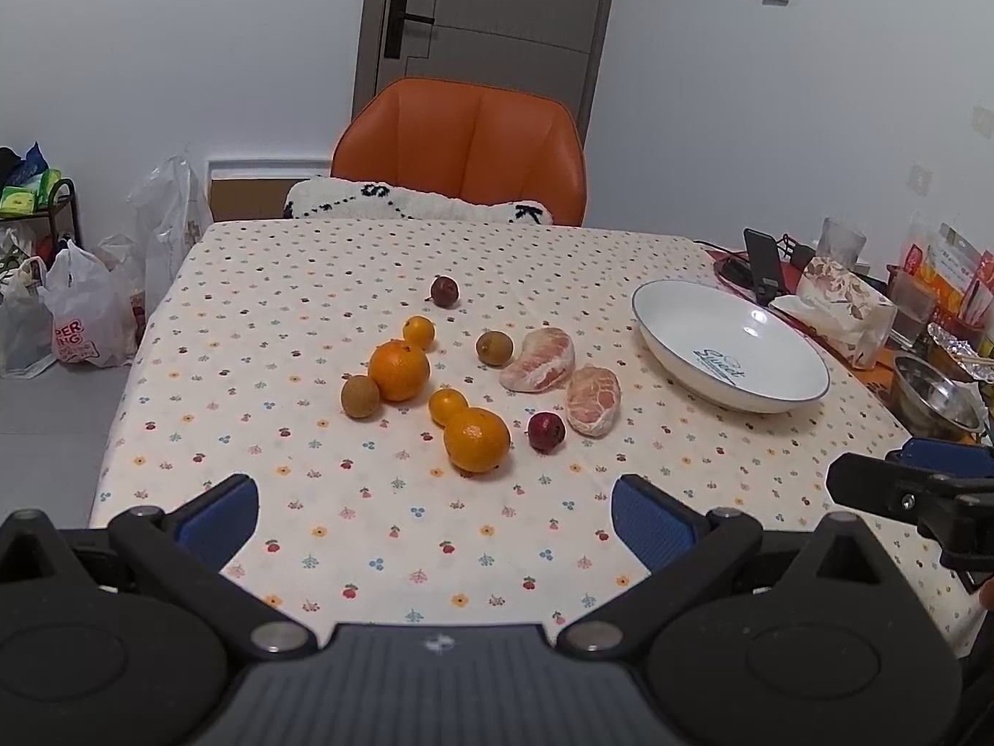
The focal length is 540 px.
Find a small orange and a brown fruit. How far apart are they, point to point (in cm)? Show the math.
Small orange: at (400, 369), depth ≈ 34.1 cm
Brown fruit: at (493, 346), depth ≈ 39.9 cm
Difference across the image ≈ 6.6 cm
Depth difference = 39.9 − 34.1 = 5.8 cm
Total distance = √(difference across the image² + depth difference²) = √(6.6² + 5.8²) = 8.8 cm
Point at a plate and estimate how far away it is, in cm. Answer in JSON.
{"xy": [725, 346], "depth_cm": 47.5}
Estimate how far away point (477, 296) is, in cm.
50.5
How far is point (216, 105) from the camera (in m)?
1.520
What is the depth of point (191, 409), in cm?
31.9
